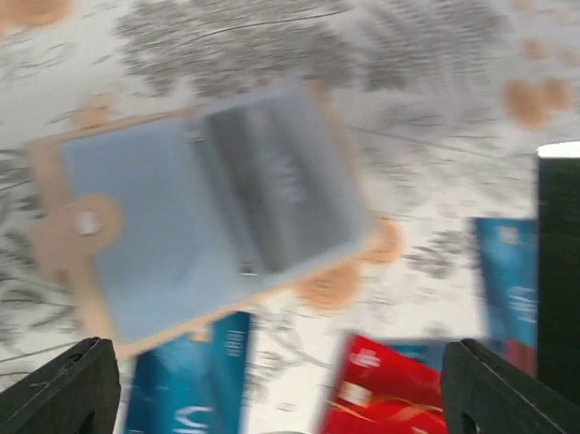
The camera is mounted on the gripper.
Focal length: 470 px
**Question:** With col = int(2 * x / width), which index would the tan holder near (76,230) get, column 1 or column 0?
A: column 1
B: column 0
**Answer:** B: column 0

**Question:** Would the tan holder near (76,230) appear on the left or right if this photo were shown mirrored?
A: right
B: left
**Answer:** A: right

